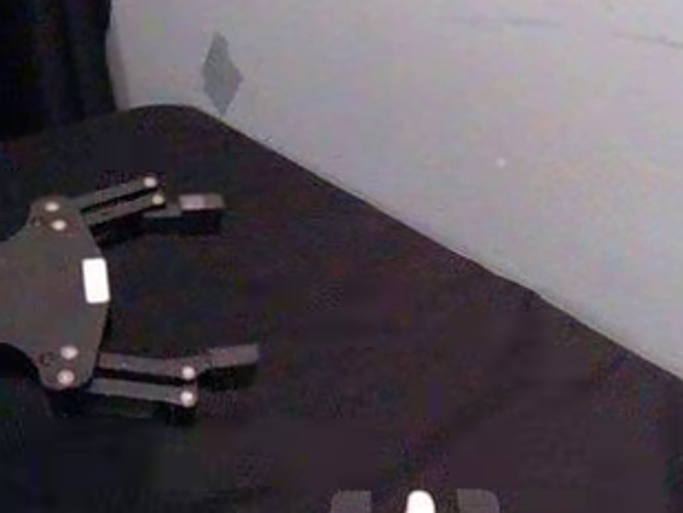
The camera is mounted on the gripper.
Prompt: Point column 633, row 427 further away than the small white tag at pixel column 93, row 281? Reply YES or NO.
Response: YES

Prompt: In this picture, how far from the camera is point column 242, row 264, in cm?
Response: Somewhere near 59.6 centimeters.

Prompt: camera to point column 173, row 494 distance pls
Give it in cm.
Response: Maybe 41.7 centimeters.

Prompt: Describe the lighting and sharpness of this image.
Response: The image is dim, grainy and somewhat blurry.

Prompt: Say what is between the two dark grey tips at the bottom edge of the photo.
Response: A rounded white object

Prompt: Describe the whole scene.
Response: A dark two-fingered mechanical gripper reaches in from the left over a black surface, with its jaws open and a white rectangle on its body. A pale grey wall with a darker diamond-shaped mark runs along the upper right, and dark fabric hangs in the upper left corner. At the bottom edge, a rounded white shape sits between two dark grey tips.

